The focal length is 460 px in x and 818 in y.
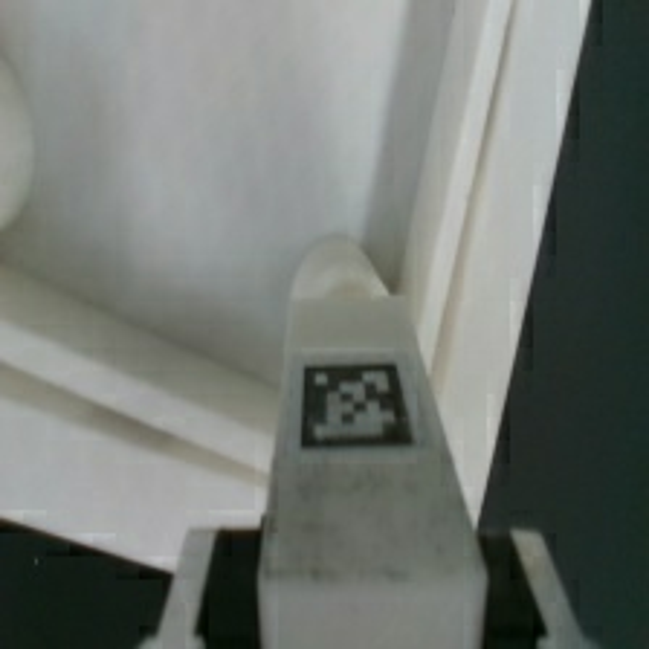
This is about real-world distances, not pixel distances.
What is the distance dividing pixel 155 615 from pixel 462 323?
0.122 metres

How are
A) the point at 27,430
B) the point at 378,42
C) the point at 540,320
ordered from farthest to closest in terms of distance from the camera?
the point at 540,320
the point at 378,42
the point at 27,430

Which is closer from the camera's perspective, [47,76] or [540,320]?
[47,76]

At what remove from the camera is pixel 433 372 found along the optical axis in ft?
0.445

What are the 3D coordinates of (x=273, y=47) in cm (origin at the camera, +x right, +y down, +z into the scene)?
(-1.7, -4.7, 14.2)

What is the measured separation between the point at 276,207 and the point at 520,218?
0.074 metres

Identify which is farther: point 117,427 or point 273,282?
point 273,282

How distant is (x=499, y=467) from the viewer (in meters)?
0.175

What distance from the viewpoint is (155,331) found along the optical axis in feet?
0.489

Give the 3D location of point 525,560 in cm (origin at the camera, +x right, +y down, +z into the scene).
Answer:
(3.4, 2.4, 8.0)

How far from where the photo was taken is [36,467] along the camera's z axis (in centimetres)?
12.4

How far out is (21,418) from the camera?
0.122 meters

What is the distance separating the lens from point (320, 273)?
0.137 metres

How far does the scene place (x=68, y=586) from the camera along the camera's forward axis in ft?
0.525

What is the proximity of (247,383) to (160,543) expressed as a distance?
0.038 m

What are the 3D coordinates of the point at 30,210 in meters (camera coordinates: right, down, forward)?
(-0.091, -0.019, 0.139)

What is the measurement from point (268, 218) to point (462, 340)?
6.5cm

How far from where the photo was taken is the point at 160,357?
0.464 feet

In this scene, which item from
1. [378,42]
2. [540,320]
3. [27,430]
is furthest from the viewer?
[540,320]

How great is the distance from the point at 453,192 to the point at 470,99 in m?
0.014

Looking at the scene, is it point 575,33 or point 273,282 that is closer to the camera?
point 575,33

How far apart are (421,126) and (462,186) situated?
0.090 feet

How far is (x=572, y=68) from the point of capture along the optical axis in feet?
0.416
